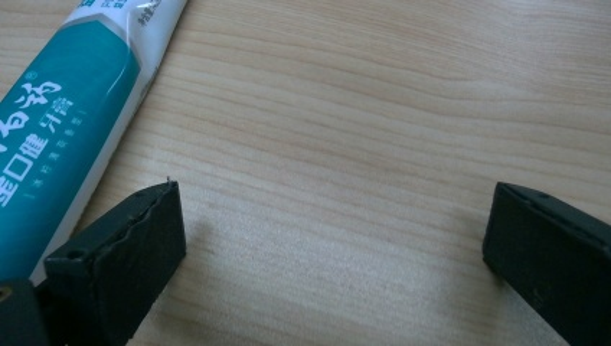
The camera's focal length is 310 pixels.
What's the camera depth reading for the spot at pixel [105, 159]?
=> 10.3 cm
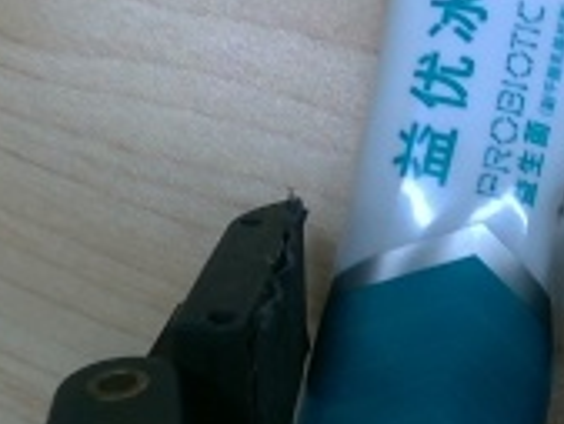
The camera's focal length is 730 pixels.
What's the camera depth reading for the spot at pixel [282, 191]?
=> 11.8 cm
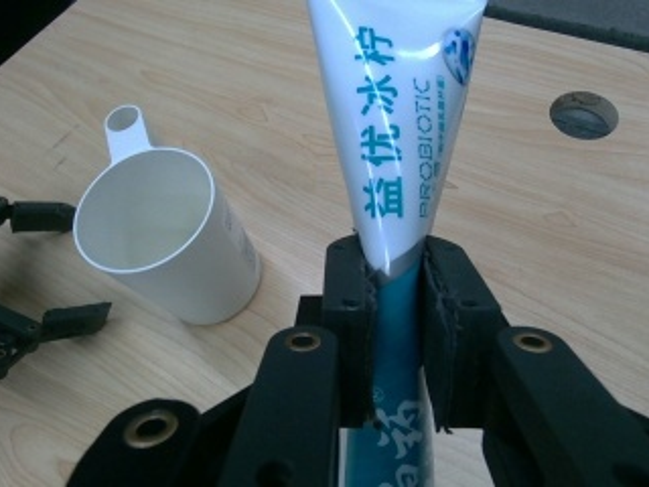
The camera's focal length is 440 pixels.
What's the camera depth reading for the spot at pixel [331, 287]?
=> 8.1 cm
